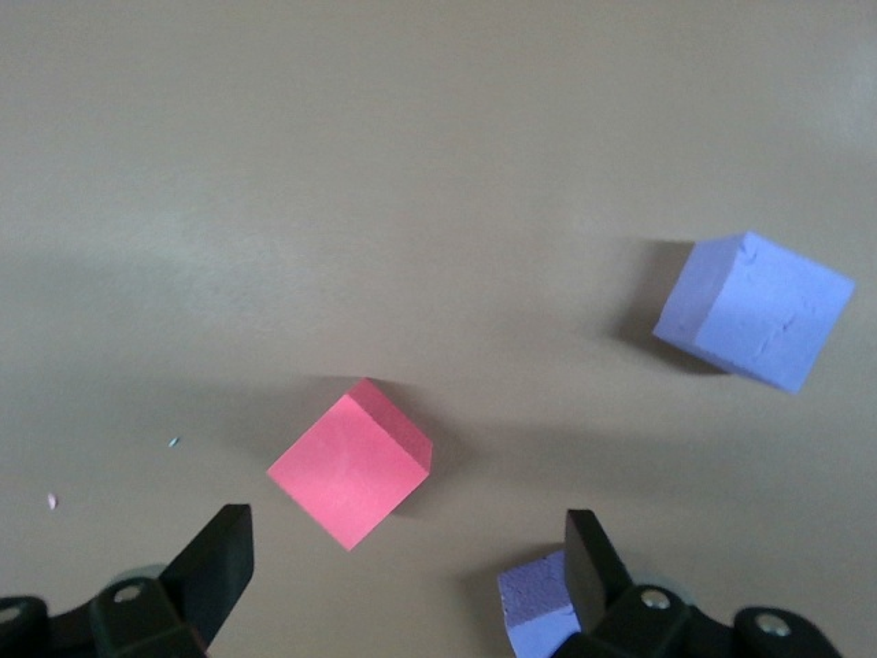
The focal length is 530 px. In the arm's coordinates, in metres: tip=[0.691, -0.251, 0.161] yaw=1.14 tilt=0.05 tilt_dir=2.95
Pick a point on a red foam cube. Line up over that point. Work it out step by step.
Red foam cube: pixel (363, 455)
Where the gripper would land: (429, 424)
Error right in the image ≈ -0.031 m
Error up in the image ≈ -0.003 m
Image right, in the arm's axes = (cos(yaw), sin(yaw)) = (cos(1.14), sin(1.14)) = (0.418, 0.909)
Image up, in the arm's axes = (-sin(yaw), cos(yaw)) = (-0.909, 0.418)
Move = error right × image right + error up × image up = -0.031 × (0.418, 0.909) + (-0.003) × (-0.909, 0.418) = (-0.010, -0.029) m
New position = tip + move = (0.691, -0.251) + (-0.010, -0.029) = (0.681, -0.280) m
Length of the move = √((-0.010)² + (-0.029)²) = 0.031 m
Lined up before moving (within 0.02 m)? 0.031 ≥ 0.02, so no
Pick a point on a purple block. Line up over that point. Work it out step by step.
Purple block: pixel (537, 609)
Where the gripper would land: (429, 424)
Error right in the image ≈ 0.059 m
Error up in the image ≈ -0.092 m
Image right, in the arm's axes = (cos(yaw), sin(yaw)) = (cos(1.14), sin(1.14)) = (0.418, 0.909)
Image up, in the arm's axes = (-sin(yaw), cos(yaw)) = (-0.909, 0.418)
Move = error right × image right + error up × image up = 0.059 × (0.418, 0.909) + (-0.092) × (-0.909, 0.418) = (0.108, 0.015) m
New position = tip + move = (0.691, -0.251) + (0.108, 0.015) = (0.799, -0.236) m
Length of the move = √(0.108² + 0.015²) = 0.109 m
Lined up before moving (within 0.02 m)? 0.109 ≥ 0.02, so no
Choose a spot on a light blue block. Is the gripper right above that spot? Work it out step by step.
Light blue block: pixel (750, 307)
Where the gripper would land: (429, 424)
Error right in the image ≈ 0.162 m
Error up in the image ≈ 0.069 m
Image right, in the arm's axes = (cos(yaw), sin(yaw)) = (cos(1.14), sin(1.14)) = (0.418, 0.909)
Image up, in the arm's axes = (-sin(yaw), cos(yaw)) = (-0.909, 0.418)
Move = error right × image right + error up × image up = 0.162 × (0.418, 0.909) + 0.069 × (-0.909, 0.418) = (0.005, 0.176) m
New position = tip + move = (0.691, -0.251) + (0.005, 0.176) = (0.696, -0.075) m
Length of the move = √(0.005² + 0.176²) = 0.176 m
Lined up (within 0.02 m)? 0.176 ≥ 0.02, so no
